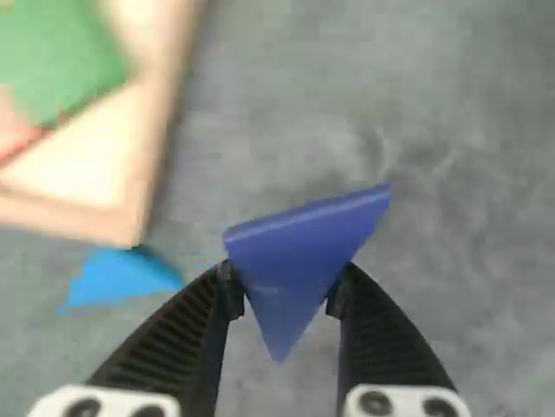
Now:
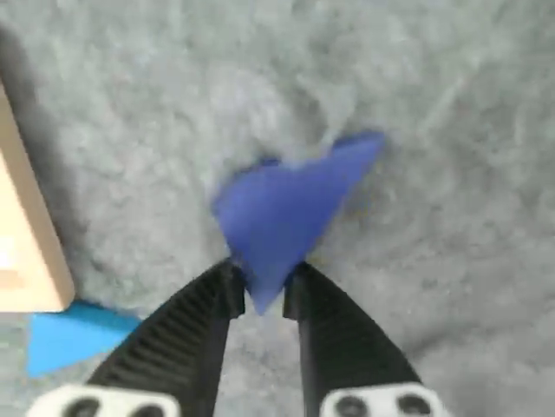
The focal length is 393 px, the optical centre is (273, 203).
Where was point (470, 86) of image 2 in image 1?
[450, 162]
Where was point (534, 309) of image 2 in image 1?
[455, 325]
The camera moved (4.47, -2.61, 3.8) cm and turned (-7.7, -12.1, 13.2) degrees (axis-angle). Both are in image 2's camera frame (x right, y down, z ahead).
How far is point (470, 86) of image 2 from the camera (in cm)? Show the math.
In image 1: (450, 162)
Lens distortion: small
Without the rotation = (450, 162) rotated by (7.7, 12.1, -13.2) degrees = (546, 42)
Shift in x = 546 − 470 = 76 px
Pixels from centre = 546 − 273 = 273 px
Depth = (focal length × move right − pixels from centre × move ahead) ÷ shift = (393 × 4.47 − 273 × 3.8) ÷ 76 = (1756.71 − 1037.4) ÷ 76 = 719.31 ÷ 76 = 9.5 cm
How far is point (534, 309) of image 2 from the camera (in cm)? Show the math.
In image 1: (455, 325)
Lens distortion: small
Without the rotation = (455, 325) rotated by (7.7, 12.1, -13.2) degrees = (582, 223)
Shift in y = 223 − 309 = -86 px
Pixels from centre = 223 − 203 = 20 px
Depth = (focal length × move down − pixels from centre × move ahead) ÷ shift = (393 × (-2.61) − 20 × 3.8) ÷ (-86) = (-1025.73 − 76) ÷ (-86) = -1101.73 ÷ (-86) = 12.8 cm
